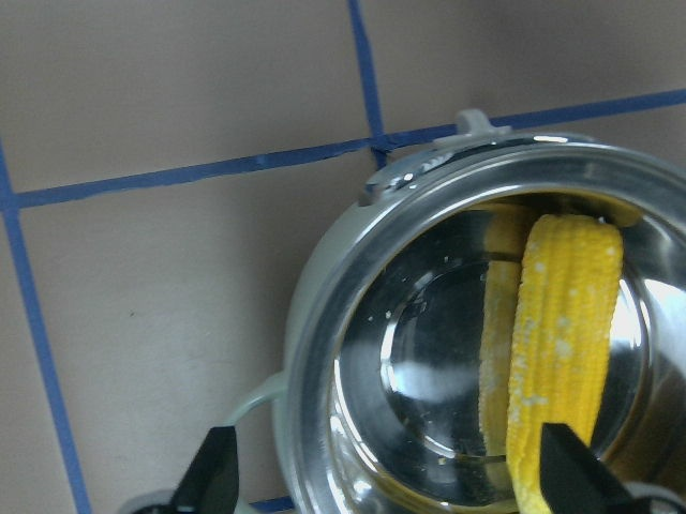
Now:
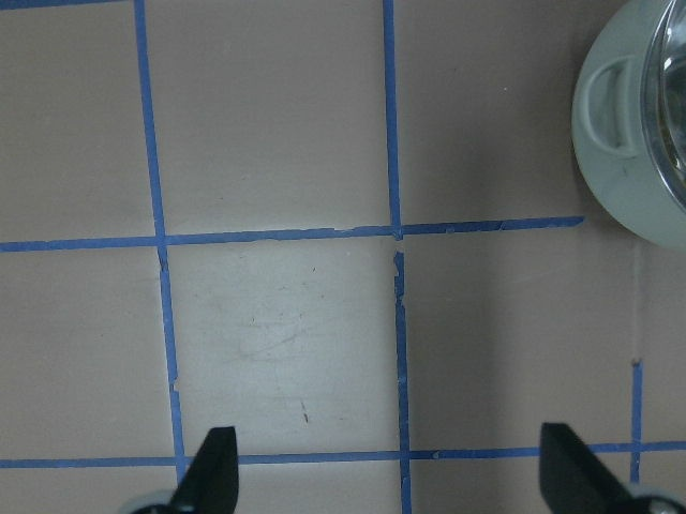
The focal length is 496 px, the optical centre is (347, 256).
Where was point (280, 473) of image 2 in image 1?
out of view
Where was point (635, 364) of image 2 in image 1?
out of view
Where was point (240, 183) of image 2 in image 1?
out of view
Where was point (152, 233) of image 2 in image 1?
out of view
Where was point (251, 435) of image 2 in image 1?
out of view
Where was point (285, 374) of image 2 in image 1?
out of view
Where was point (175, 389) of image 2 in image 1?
out of view
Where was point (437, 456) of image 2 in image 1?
out of view
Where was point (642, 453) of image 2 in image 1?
out of view
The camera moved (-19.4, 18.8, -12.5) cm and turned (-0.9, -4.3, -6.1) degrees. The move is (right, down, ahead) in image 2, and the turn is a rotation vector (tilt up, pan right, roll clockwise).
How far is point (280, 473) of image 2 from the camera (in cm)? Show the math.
Match in image 1: out of view, so can't triangulate
Depth by eye ≈ 53.3 cm
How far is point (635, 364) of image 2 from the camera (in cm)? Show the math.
Match in image 1: out of view, so can't triangulate
Depth by eye ≈ 50.6 cm
